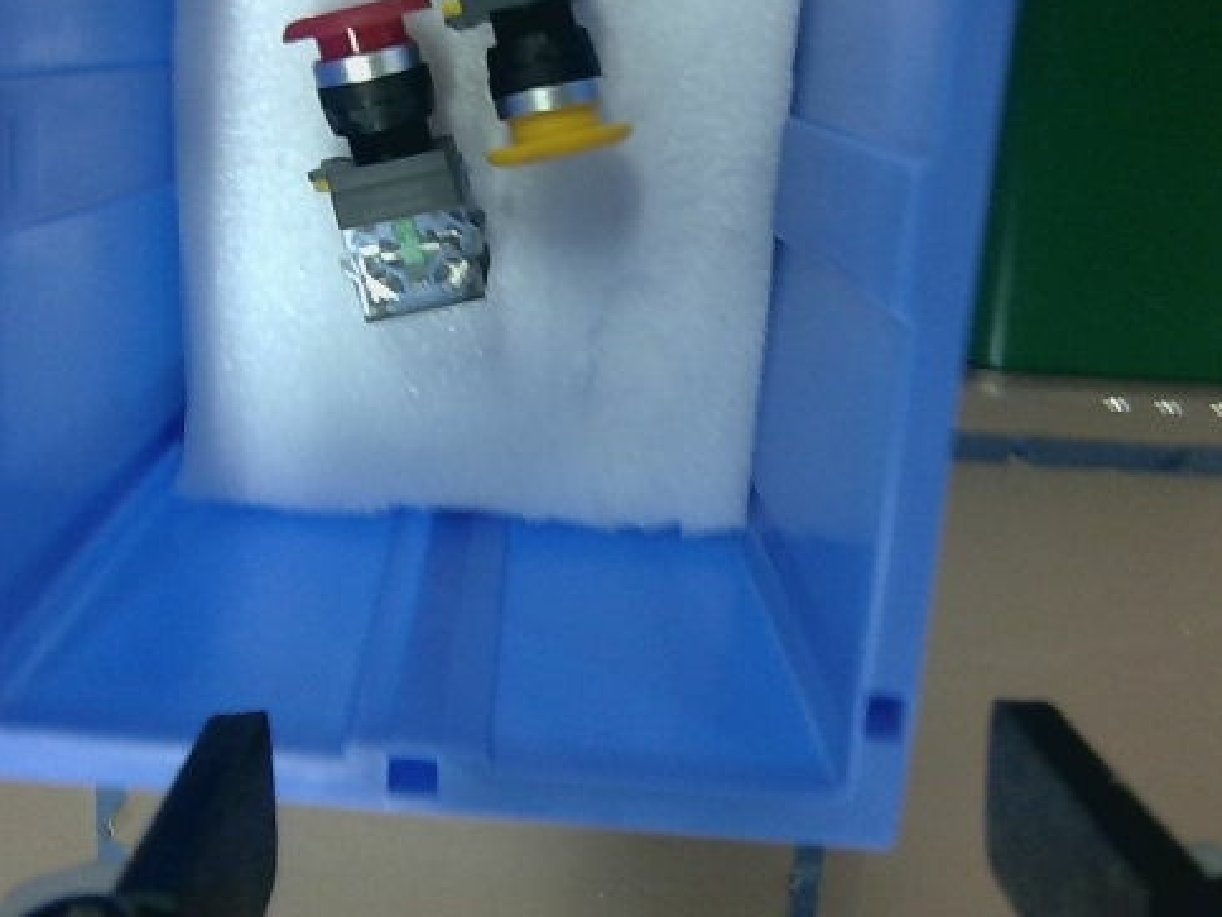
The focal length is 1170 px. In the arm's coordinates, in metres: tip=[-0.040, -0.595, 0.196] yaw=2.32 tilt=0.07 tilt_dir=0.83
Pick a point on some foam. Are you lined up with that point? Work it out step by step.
Foam: pixel (587, 392)
Going straight down, the gripper lands at: (574, 407)
Gap right in the picture: about 0.004 m
Gap up in the picture: about 0.004 m
Picture right, in the arm's axes = (cos(yaw), sin(yaw)) = (cos(2.32), sin(2.32)) = (-0.681, 0.732)
Picture up, in the arm's axes = (-sin(yaw), cos(yaw)) = (-0.732, -0.681)
Move = gap right * picture right + gap up * picture up = 0.004 * (-0.681, 0.732) + 0.004 * (-0.732, -0.681) = (-0.006, 0.000) m
Target = tip + move = (-0.040, -0.595) + (-0.006, 0.000) = (-0.046, -0.595) m
Distance to move = sqrt((-0.006)^2 + 0.000^2) = 0.006 m
Lined up (within 0.02 m)? 0.006 < 0.02, so yes
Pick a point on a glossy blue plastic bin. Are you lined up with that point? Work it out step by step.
Glossy blue plastic bin: pixel (440, 663)
Going straight down, the gripper lands at: (574, 407)
Gap right in the picture: about -0.034 m
Gap up in the picture: about -0.044 m
Picture right, in the arm's axes = (cos(yaw), sin(yaw)) = (cos(2.32), sin(2.32)) = (-0.681, 0.732)
Picture up, in the arm's axes = (-sin(yaw), cos(yaw)) = (-0.732, -0.681)
Move = gap right * picture right + gap up * picture up = -0.034 * (-0.681, 0.732) + (-0.044) * (-0.732, -0.681) = (0.055, 0.005) m
Target = tip + move = (-0.040, -0.595) + (0.055, 0.005) = (0.015, -0.590) m
Distance to move = sqrt(0.055^2 + 0.005^2) = 0.055 m
Lined up (within 0.02 m)? 0.055 >= 0.02, so no
